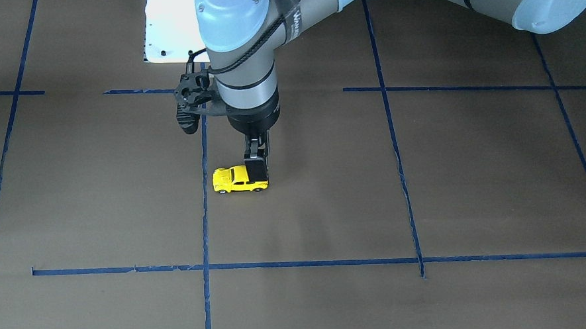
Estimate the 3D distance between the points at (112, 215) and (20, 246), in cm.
17.3
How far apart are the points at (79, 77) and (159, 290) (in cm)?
51.7
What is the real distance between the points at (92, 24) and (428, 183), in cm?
82.5
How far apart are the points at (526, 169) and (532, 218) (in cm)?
11.1
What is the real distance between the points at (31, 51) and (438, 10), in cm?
96.8
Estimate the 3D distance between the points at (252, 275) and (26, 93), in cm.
61.8
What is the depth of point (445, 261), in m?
0.857
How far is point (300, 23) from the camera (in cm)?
49.3
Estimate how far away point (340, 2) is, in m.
0.503
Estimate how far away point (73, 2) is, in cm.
108.2
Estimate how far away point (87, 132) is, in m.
0.938
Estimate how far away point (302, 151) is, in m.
0.945
